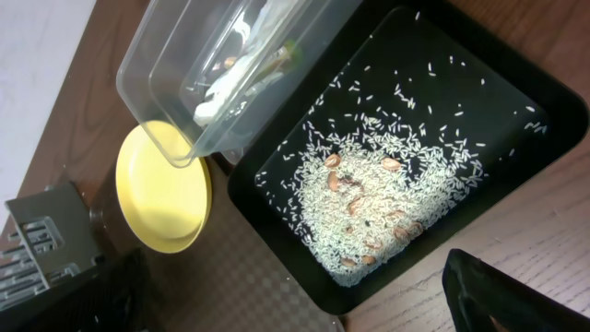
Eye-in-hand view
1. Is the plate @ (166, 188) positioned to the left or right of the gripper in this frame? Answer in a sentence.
Relative to my fingers, the plate @ (166, 188) is on my left.
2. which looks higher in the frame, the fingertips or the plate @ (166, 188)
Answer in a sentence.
The plate @ (166, 188) is higher in the frame.
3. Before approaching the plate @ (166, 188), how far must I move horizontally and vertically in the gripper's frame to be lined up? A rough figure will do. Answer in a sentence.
The in-plane displacement from the gripper axis to the plate @ (166, 188) amounts to 0.18 m left and 0.14 m down.
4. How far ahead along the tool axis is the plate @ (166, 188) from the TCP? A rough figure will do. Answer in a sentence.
Counting only the direction the gripper points, the plate @ (166, 188) is ahead of the jaw tips by 0.31 m.
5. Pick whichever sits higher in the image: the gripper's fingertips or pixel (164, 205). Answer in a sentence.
In the image, pixel (164, 205) appears higher than the gripper's fingertips.
